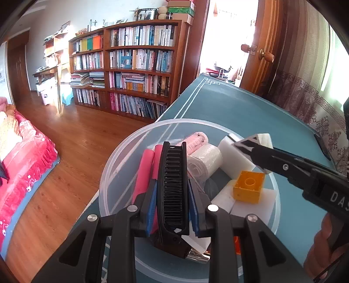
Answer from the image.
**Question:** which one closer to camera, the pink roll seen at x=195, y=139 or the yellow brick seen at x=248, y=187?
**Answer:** Of the two, the pink roll seen at x=195, y=139 and the yellow brick seen at x=248, y=187, the one nearest the camera is the yellow brick.

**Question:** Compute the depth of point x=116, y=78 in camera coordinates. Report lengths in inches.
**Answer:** Point x=116, y=78 has a depth from the camera of 49.0 inches.

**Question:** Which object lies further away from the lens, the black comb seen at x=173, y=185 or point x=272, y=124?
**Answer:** Of the black comb seen at x=173, y=185 and point x=272, y=124, the more remote from the camera is point x=272, y=124.

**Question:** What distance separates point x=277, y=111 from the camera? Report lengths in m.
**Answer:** Point x=277, y=111 is at a depth of 0.426 metres.

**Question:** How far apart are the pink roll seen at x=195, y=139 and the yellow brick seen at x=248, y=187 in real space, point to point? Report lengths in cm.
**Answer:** A string stretched from the pink roll seen at x=195, y=139 to the yellow brick seen at x=248, y=187 would measure 10.1 centimetres.

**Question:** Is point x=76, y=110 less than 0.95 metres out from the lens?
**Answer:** No

